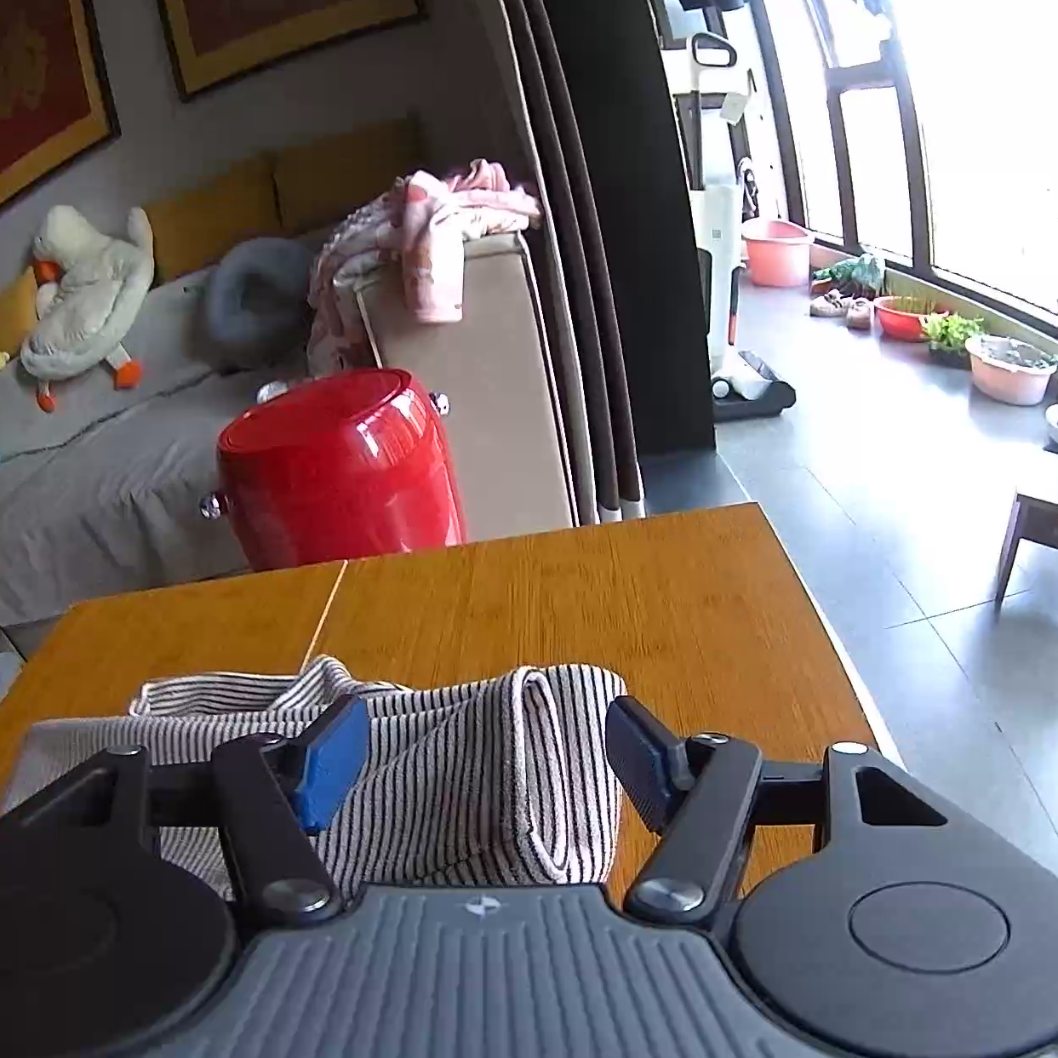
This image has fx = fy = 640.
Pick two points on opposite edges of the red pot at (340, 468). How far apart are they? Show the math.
Physical size: about 23.7 cm
Edge pixels: (221, 482), (449, 452)
Size in the image = sqrt((449 - 221)^2 + (482 - 452)^2) = 230 px
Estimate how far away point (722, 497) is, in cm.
130.0
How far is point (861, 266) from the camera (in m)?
2.286
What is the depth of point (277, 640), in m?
0.353
